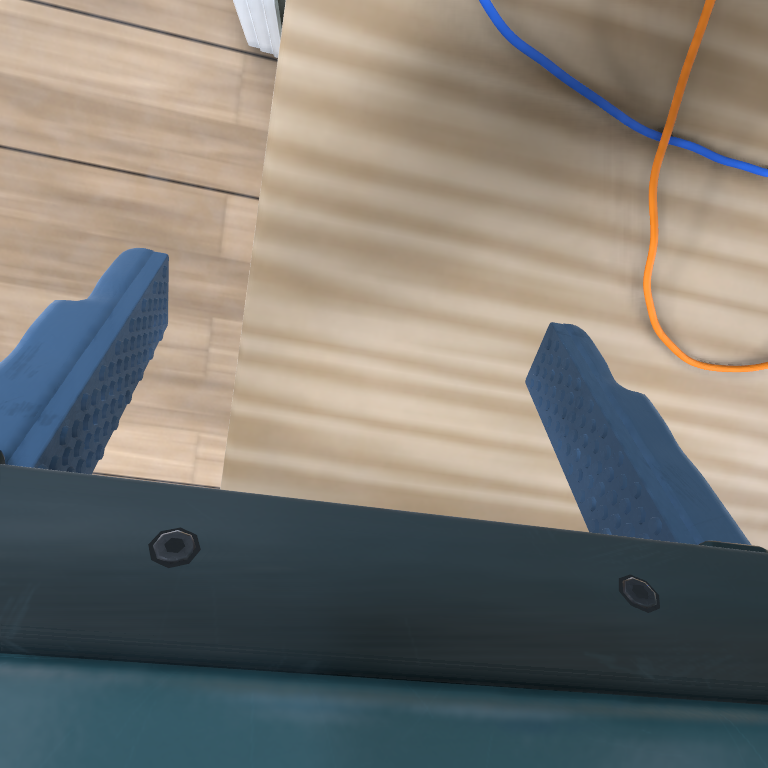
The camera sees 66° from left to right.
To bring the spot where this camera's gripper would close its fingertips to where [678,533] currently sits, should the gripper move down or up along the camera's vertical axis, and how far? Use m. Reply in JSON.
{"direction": "down", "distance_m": 0.040}

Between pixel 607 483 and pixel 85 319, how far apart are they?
0.342 ft

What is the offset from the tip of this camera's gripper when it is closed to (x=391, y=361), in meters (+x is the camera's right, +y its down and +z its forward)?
(0.010, 0.003, 0.178)

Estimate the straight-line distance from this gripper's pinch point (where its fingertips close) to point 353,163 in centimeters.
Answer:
17.7

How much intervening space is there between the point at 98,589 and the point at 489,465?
31.6 centimetres

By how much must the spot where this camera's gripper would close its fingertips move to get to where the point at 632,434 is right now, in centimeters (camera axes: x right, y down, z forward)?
(5.5, 2.6, -3.5)

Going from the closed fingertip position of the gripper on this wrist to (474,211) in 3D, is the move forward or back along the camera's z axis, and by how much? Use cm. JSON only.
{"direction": "forward", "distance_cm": 16.2}

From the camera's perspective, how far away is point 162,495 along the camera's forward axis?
0.063 metres

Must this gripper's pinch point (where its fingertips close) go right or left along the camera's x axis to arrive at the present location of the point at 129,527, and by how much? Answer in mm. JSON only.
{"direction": "left", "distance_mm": 20}

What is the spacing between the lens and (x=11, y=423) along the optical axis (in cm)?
8.3

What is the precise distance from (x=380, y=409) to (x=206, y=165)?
91.0 cm

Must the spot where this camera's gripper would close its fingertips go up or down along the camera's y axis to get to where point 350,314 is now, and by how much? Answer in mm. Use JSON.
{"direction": "up", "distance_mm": 22}

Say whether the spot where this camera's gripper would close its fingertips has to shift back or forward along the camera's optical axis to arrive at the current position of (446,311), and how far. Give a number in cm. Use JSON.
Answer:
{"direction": "forward", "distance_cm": 17.4}

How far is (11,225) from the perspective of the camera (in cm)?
106.5

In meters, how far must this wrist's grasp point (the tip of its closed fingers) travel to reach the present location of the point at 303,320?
0.171

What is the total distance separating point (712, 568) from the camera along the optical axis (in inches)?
2.82

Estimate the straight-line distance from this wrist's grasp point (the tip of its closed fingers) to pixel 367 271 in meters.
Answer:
0.169

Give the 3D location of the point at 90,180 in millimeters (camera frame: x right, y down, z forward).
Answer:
(-531, -368, 1062)

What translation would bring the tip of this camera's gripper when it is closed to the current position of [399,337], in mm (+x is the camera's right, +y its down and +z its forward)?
(14, -10, 175)

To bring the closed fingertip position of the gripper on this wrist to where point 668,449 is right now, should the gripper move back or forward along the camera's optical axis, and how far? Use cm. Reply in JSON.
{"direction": "back", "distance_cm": 3.7}
